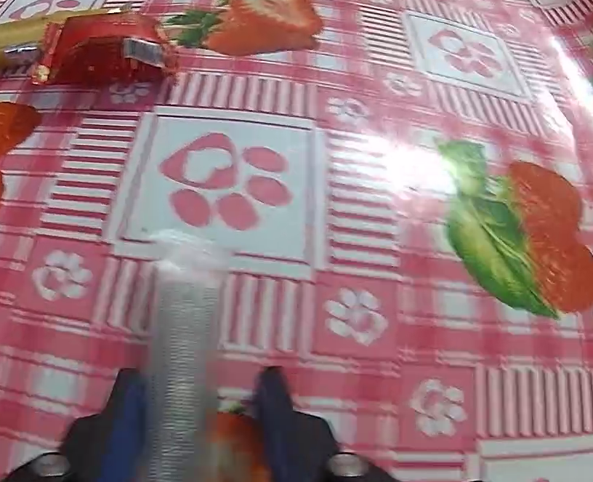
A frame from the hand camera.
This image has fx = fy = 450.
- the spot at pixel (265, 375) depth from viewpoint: 11.5 cm
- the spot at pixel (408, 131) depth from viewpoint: 19.0 cm
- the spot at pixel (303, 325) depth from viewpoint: 13.7 cm
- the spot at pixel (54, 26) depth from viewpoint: 16.8 cm
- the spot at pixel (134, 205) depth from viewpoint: 14.9 cm
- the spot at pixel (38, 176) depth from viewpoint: 14.9 cm
